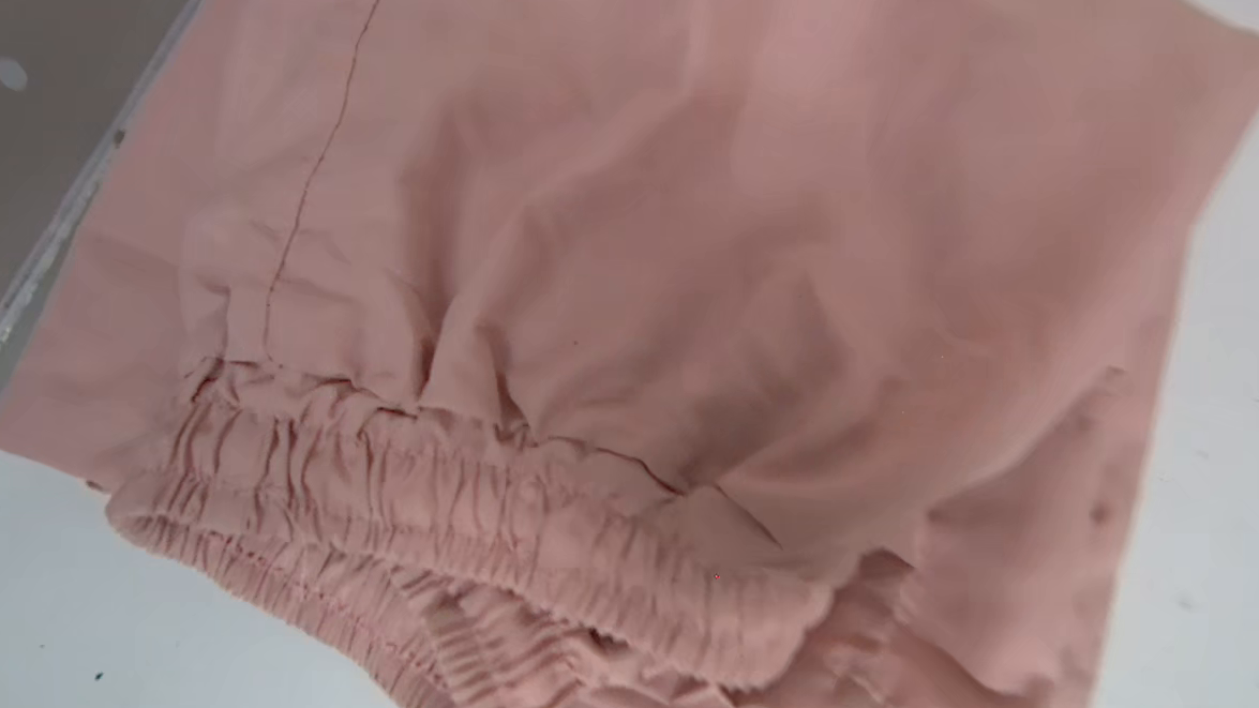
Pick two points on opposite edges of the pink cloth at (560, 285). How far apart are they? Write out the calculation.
Actual span ≈ 32.1 cm
Edge pixels: (120, 156), (1140, 456)
Span in pixels = √((1140 - 120)² + (456 - 156)²) = 1063 px
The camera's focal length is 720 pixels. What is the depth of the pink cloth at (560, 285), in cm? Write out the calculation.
Depth = focal length · actual span / span in pixels = 720 · 32.1 / 1063 = 21.7 cm
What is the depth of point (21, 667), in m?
0.206
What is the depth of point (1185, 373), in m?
0.235
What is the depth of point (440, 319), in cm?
18.7
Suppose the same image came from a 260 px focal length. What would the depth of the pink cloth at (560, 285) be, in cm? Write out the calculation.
Depth = focal length · actual span / span in pixels = 260 · 32.1 / 1063 = 7.9 cm
